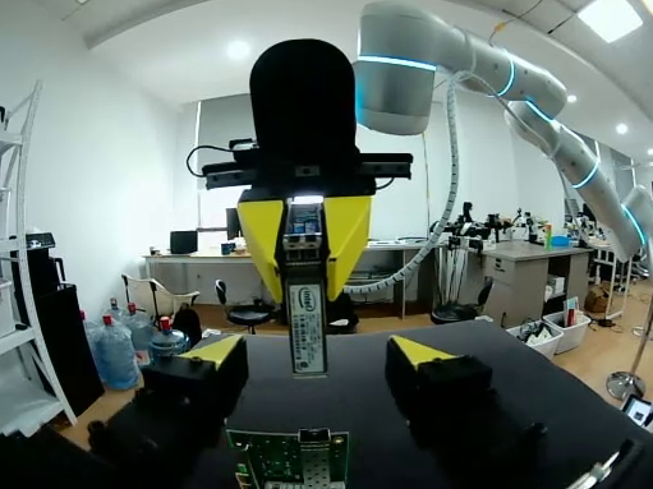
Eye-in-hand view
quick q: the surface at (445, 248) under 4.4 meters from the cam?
yep
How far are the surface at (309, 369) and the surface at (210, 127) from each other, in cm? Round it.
338 centimeters
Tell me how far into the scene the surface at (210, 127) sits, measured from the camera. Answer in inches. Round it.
110 inches
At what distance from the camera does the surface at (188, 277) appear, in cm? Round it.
297 centimeters
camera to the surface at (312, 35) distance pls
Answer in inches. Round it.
68 inches
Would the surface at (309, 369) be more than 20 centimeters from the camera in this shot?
nope
